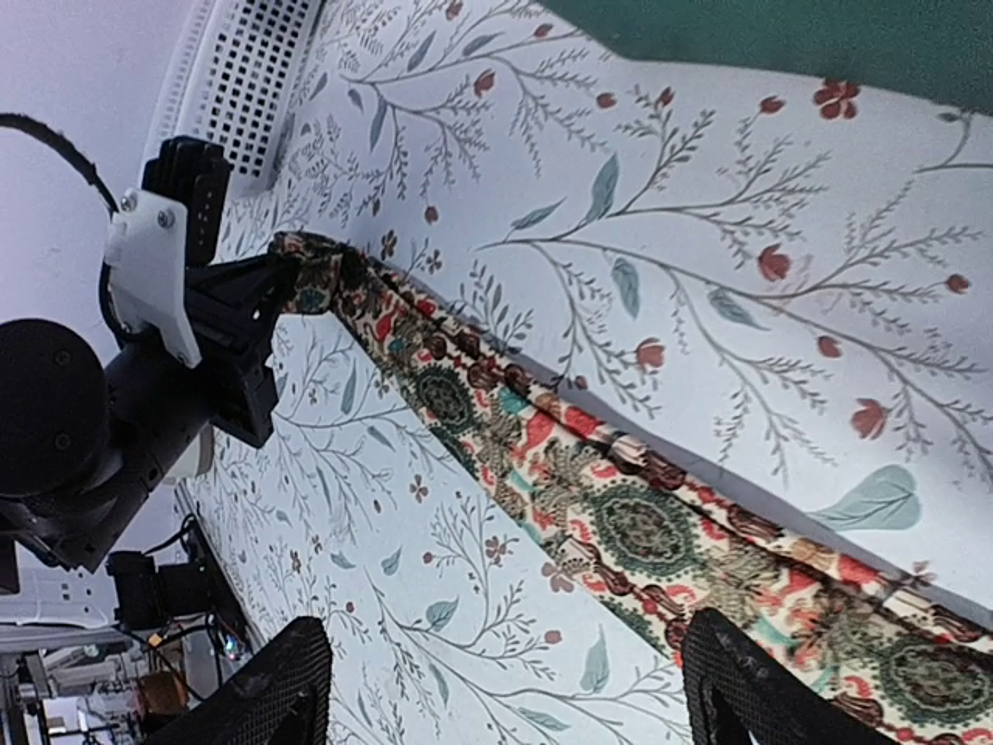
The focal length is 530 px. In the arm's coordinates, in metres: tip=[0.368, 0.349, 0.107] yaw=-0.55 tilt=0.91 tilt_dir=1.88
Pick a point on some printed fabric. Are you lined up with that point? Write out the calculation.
Printed fabric: pixel (663, 550)
Where the gripper would land if it went straight down: (693, 549)
Error right in the image ~ -0.011 m
Error up in the image ~ -0.001 m
Image right, in the arm's axes = (cos(yaw), sin(yaw)) = (cos(-0.55), sin(-0.55)) = (0.853, -0.523)
Image up, in the arm's axes = (-sin(yaw), cos(yaw)) = (0.523, 0.853)
Move = error right * image right + error up * image up = -0.011 * (0.853, -0.523) + (-0.001) * (0.523, 0.853) = (-0.010, 0.005) m
Target = tip + move = (0.368, 0.349) + (-0.010, 0.005) = (0.358, 0.354) m
Length of the move = sqrt((-0.010)**2 + 0.005**2) = 0.011 m
Lined up (within 0.02 m)? 0.011 < 0.02, so yes
